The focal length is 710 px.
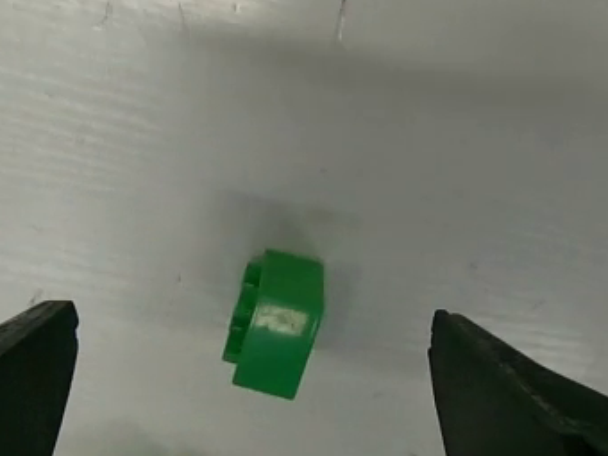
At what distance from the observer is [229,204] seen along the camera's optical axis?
0.22 meters

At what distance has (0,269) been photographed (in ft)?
0.74

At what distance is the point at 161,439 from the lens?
9.80 inches

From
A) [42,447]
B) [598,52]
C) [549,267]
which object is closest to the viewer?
[42,447]

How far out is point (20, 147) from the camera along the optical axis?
0.693 ft

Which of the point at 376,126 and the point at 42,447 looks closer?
the point at 42,447

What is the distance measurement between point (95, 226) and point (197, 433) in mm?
84

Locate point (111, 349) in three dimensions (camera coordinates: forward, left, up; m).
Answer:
(0.236, 0.065, -0.041)

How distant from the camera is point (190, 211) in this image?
0.22 m

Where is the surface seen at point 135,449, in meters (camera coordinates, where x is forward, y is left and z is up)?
(0.251, 0.061, -0.081)

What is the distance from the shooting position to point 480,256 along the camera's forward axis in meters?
0.22

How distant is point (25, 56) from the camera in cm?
20.2

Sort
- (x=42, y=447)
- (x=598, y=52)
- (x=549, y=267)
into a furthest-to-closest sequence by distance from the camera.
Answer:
(x=549, y=267), (x=598, y=52), (x=42, y=447)

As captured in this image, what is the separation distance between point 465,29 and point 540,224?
64 mm

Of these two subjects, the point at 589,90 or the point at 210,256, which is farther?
the point at 210,256

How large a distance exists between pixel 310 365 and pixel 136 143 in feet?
0.30

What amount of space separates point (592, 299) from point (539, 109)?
0.214ft

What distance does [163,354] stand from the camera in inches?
9.31

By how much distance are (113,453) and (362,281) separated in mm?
113

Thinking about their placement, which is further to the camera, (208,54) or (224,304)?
(224,304)

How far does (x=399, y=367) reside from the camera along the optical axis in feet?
0.78

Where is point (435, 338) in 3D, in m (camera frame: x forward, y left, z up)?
(0.141, -0.026, -0.022)

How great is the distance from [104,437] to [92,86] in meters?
0.13
